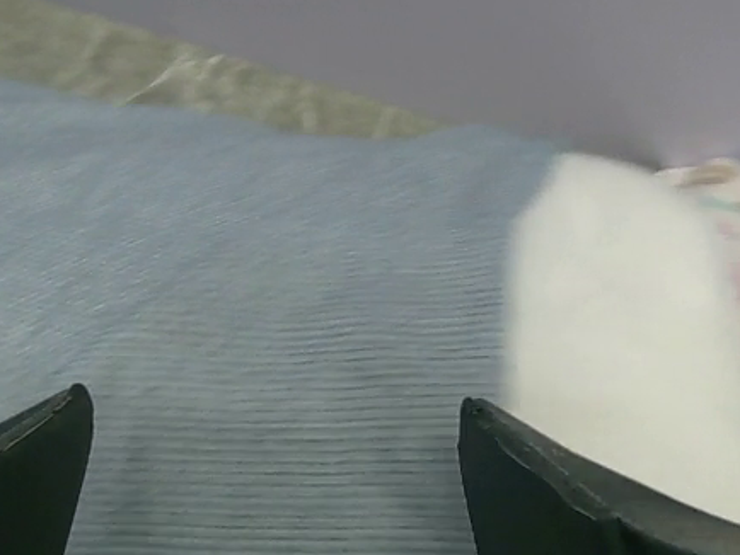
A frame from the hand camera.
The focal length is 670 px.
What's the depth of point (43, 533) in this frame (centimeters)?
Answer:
11.4 centimeters.
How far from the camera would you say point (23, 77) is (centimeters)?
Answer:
52.5 centimeters.
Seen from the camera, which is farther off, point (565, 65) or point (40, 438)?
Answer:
Point (565, 65).
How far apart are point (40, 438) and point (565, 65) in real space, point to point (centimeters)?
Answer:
63.6 centimeters.
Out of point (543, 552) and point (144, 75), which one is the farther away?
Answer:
Point (144, 75).
